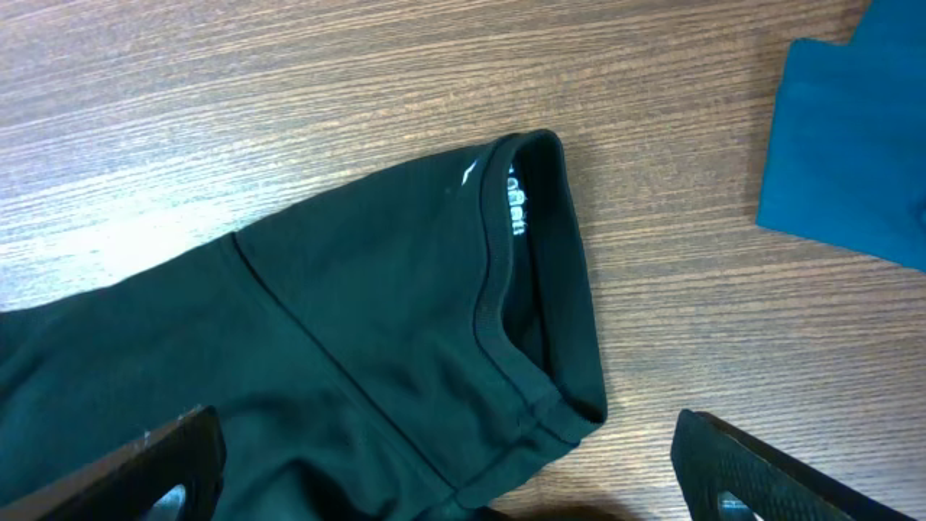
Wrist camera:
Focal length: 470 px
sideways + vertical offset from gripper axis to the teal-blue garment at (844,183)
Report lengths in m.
It's 0.158 m right and 0.020 m up in the gripper's frame.
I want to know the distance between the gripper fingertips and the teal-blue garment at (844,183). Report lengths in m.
0.198 m.
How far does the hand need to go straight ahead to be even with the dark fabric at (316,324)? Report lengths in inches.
Something like 4.7 in.
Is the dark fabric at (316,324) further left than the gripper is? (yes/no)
Yes
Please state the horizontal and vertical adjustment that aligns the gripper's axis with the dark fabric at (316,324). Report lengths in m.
The sideways and vertical offset from the gripper's axis to the dark fabric at (316,324) is 0.069 m left and 0.051 m down.
